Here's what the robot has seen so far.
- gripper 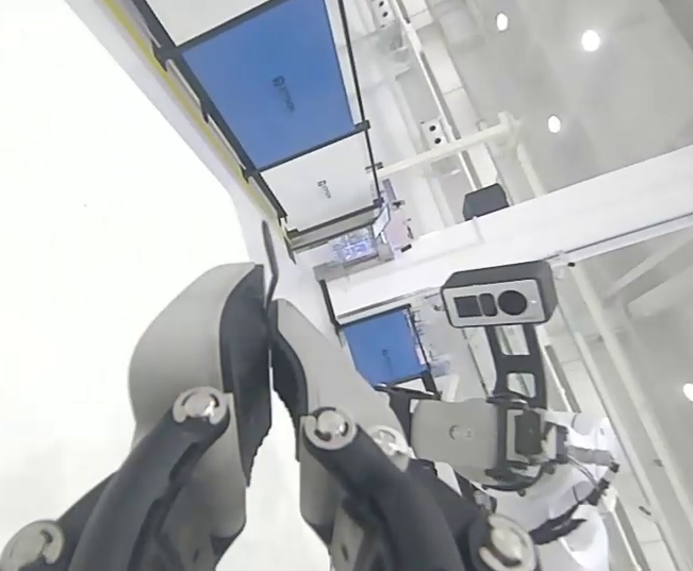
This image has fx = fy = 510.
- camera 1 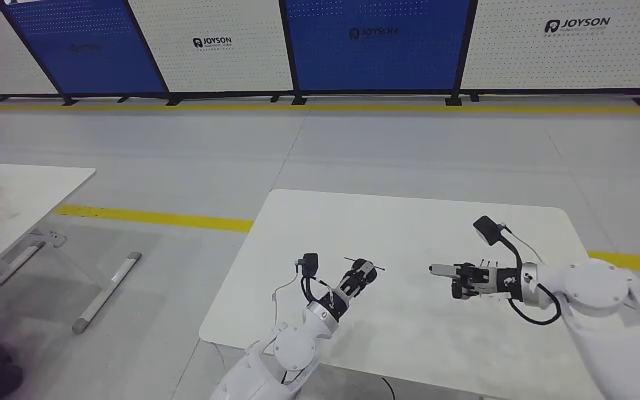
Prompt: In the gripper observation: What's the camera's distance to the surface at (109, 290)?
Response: 0.34m

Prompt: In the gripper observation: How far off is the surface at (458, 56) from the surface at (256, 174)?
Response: 3.22m

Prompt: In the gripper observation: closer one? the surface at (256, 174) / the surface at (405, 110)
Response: The surface at (256, 174)

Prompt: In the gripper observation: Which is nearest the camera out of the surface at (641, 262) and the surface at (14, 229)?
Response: The surface at (14, 229)

